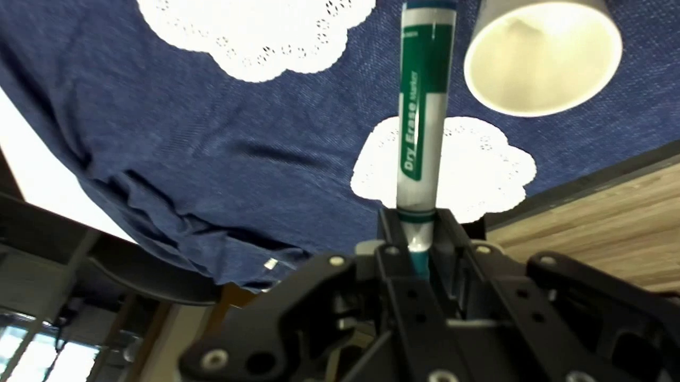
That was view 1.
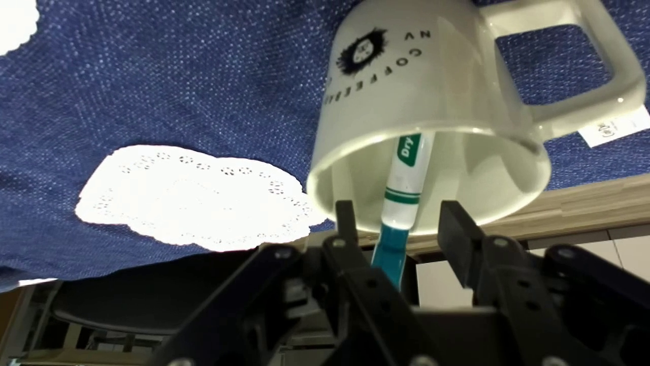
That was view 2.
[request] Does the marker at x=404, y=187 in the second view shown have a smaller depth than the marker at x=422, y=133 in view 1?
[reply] nope
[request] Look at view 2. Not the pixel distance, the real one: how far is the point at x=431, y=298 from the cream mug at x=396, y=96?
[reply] approximately 112.5 inches
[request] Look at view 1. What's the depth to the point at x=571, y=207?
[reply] approximately 67.0 inches
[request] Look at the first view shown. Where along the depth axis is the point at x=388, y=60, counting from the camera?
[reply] approximately 15.2 inches
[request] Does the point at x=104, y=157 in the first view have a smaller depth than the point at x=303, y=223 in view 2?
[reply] nope
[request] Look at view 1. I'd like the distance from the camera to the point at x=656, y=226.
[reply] approximately 66.6 inches
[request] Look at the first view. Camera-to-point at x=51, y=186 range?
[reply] approximately 35.5 inches
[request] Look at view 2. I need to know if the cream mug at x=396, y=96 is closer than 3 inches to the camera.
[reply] nope
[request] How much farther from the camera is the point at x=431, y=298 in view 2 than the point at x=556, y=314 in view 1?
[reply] 104.4 inches
